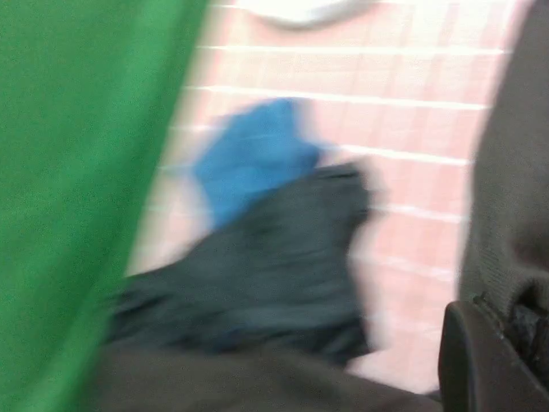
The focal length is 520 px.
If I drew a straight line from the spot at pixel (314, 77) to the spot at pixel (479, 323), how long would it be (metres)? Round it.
Approx. 0.44 m
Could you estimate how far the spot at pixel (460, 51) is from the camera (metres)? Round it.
Approx. 0.44 m
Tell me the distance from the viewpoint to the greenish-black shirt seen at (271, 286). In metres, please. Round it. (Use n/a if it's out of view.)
Approx. 0.46 m
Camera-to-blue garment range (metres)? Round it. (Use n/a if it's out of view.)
Approx. 0.50 m
